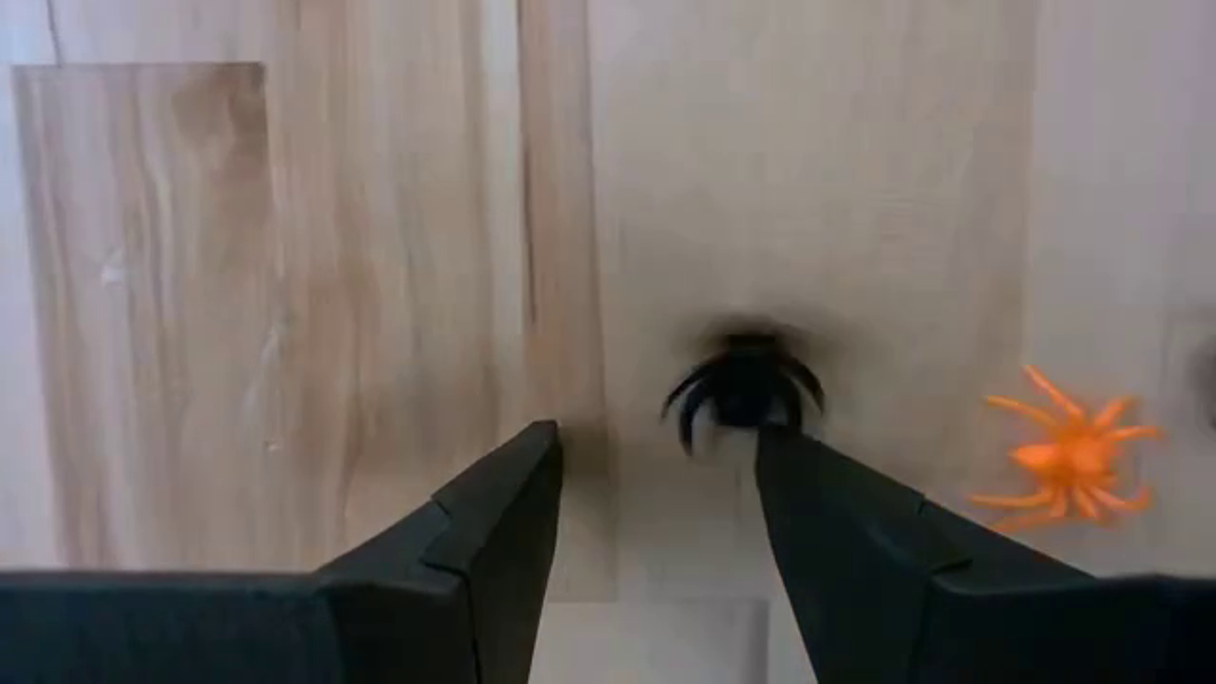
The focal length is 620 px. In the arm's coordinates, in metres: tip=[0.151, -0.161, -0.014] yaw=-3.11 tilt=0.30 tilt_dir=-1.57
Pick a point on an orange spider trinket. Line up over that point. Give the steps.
Orange spider trinket: at (1064, 453)
Where the gripper would land: (668, 452)
Gap right in the picture ≈ 0.072 m
Gap up in the picture ≈ -0.001 m
Picture right, in the arm's axes = (cos(yaw), sin(yaw)) = (cos(-3.11), sin(-3.11)) = (-1.000, -0.032)
Picture up, in the arm's axes = (-sin(yaw), cos(yaw)) = (0.032, -1.000)
Move = gap right × picture right + gap up × picture up = 0.072 × (-1.000, -0.032) + (-0.001) × (0.032, -1.000) = (-0.072, -0.001) m
Target = tip + move = (0.151, -0.161) + (-0.072, -0.001) = (0.079, -0.162) m
Distance to move = √((-0.072)² + (-0.001)²) = 0.072 m
Lined up to begin with (within 0.02 m)? 0.072 ≥ 0.02, so no
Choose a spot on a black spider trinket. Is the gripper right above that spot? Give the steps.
Black spider trinket: at (743, 388)
Where the gripper would land: (668, 452)
Gap right in the picture ≈ 0.013 m
Gap up in the picture ≈ 0.012 m
Picture right, in the arm's axes = (cos(yaw), sin(yaw)) = (cos(-3.11), sin(-3.11)) = (-1.000, -0.032)
Picture up, in the arm's axes = (-sin(yaw), cos(yaw)) = (0.032, -1.000)
Move = gap right × picture right + gap up × picture up = 0.013 × (-1.000, -0.032) + 0.012 × (0.032, -1.000) = (-0.013, -0.012) m
Target = tip + move = (0.151, -0.161) + (-0.013, -0.012) = (0.138, -0.173) m
Distance to move = √((-0.013)² + (-0.012)²) = 0.018 m
Lined up (within 0.02 m)? 0.018 < 0.02, so yes
